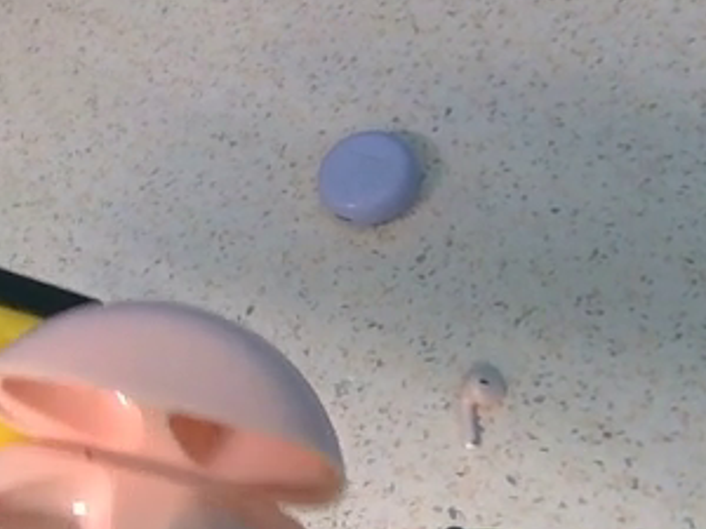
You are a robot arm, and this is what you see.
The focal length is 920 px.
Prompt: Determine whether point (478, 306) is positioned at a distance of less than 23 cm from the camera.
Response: No.

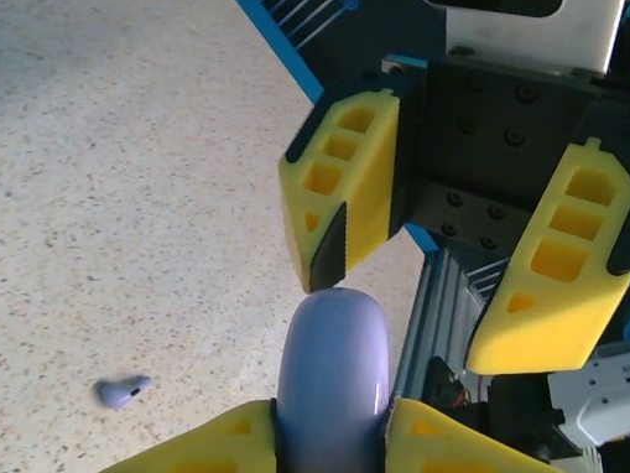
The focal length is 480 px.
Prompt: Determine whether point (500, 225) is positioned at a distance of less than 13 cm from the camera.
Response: No.

